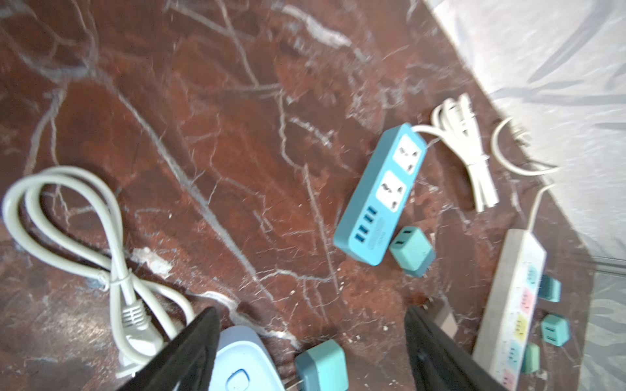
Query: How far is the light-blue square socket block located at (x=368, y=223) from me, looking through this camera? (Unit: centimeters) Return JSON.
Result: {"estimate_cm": 23.5}
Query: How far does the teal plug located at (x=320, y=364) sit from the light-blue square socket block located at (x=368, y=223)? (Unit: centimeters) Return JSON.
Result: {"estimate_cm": 13.5}
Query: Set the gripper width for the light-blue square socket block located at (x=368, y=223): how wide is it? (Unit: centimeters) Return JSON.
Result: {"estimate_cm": 5.9}
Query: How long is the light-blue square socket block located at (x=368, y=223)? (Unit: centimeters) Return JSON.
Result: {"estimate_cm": 16.3}
